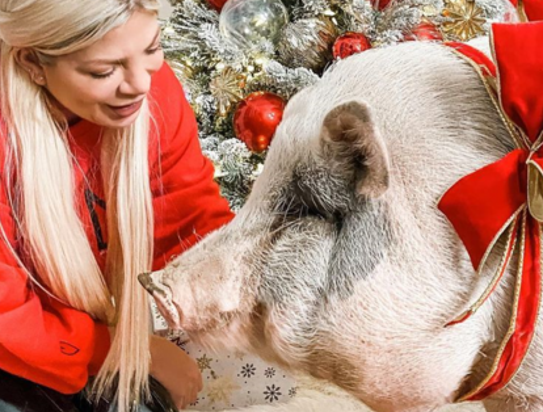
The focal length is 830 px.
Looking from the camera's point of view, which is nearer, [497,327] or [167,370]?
[497,327]

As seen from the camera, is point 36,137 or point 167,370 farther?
point 167,370

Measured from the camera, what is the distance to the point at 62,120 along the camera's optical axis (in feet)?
3.01

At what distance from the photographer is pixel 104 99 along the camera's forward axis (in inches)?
33.8

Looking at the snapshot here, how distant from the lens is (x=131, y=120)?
0.90 m

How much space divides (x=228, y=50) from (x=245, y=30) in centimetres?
5

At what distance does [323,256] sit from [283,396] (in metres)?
0.78

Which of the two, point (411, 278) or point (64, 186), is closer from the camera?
point (411, 278)

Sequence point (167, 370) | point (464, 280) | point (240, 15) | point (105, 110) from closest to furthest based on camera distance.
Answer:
point (464, 280) < point (105, 110) < point (167, 370) < point (240, 15)

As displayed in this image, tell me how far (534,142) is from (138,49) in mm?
417

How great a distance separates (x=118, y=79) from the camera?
2.79ft

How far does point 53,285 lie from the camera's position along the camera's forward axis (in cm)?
93

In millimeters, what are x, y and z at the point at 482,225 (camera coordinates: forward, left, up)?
(587, -148, -13)

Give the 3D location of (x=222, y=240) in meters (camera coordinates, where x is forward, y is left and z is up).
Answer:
(0.69, 0.04, -0.03)

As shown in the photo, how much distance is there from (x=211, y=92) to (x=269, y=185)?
860mm

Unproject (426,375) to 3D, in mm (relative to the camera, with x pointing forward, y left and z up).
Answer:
(646, -120, -131)

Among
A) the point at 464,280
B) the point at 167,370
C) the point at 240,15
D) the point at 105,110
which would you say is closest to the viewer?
the point at 464,280

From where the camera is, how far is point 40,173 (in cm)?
88

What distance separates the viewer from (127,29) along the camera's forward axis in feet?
2.72

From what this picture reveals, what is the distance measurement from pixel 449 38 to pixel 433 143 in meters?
0.92

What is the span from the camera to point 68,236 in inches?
35.9

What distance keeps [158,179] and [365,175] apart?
491 mm

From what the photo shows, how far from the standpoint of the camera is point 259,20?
1471mm
